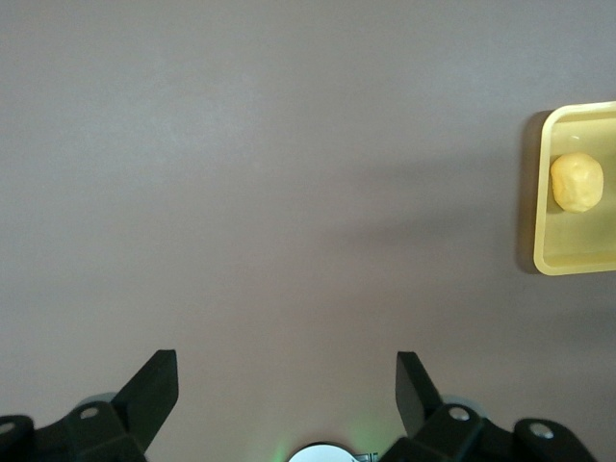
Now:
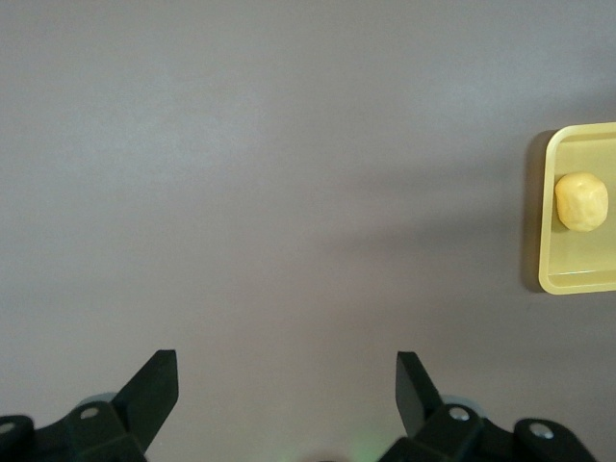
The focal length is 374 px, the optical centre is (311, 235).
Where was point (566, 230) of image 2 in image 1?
[561, 211]
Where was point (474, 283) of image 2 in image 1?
[470, 264]
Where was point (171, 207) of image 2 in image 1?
[167, 191]
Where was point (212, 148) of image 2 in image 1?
[207, 131]
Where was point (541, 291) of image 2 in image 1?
[536, 272]
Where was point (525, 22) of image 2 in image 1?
[521, 0]
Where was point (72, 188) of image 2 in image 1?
[67, 172]
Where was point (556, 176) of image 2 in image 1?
[552, 157]
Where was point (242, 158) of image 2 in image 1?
[237, 141]
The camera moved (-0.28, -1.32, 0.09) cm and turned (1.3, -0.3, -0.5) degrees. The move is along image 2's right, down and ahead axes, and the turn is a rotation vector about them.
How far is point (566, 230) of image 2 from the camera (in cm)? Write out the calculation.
In image 1: (561, 211)
Lens distortion: small
Corrected for the turn = (561, 211) rotated by (-1.3, 0.3, 0.5) degrees = (564, 222)
Parallax in y = 222 - 230 = -8 px, too small to triangulate
Estimated depth ≈ 59.2 cm
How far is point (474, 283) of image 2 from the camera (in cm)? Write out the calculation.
In image 1: (470, 264)
Lens distortion: small
Corrected for the turn = (470, 264) rotated by (-1.3, 0.3, 0.5) degrees = (472, 274)
Parallax in y = 274 - 283 = -9 px, too small to triangulate
Estimated depth ≈ 60.3 cm
